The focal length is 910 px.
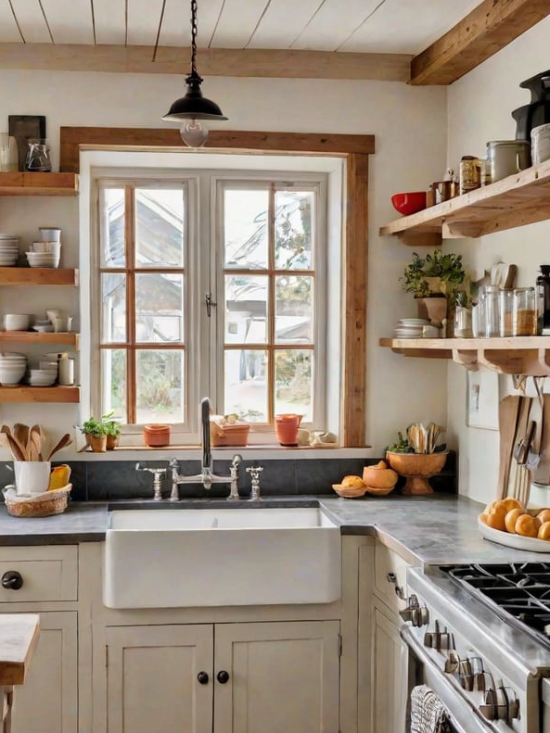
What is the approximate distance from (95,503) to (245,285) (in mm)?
1121

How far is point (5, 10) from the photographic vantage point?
310 cm

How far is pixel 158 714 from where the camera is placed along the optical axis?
297 centimetres

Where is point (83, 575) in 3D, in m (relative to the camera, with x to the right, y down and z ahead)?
(-0.63, 0.68, 2.98)

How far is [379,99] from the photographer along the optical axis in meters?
3.68

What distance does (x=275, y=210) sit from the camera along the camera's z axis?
3918 millimetres

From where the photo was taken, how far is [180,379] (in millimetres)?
3879

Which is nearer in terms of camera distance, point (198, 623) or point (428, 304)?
point (198, 623)

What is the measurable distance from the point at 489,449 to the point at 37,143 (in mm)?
2057

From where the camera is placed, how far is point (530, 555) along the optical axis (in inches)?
101

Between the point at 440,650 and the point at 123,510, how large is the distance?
163 cm

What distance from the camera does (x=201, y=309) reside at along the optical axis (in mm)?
3852

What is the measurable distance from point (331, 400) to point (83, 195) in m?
1.32

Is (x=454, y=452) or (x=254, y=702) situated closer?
(x=254, y=702)

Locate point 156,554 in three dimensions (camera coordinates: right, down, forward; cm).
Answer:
(-38, 61, 294)

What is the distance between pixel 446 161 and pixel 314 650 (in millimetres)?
2010

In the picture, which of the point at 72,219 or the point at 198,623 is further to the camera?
the point at 72,219

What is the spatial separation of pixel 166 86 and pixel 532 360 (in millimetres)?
1788

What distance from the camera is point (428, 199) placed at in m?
3.30

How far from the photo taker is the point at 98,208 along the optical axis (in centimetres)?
383

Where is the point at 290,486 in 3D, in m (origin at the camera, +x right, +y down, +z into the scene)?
(0.06, 0.49, 3.66)
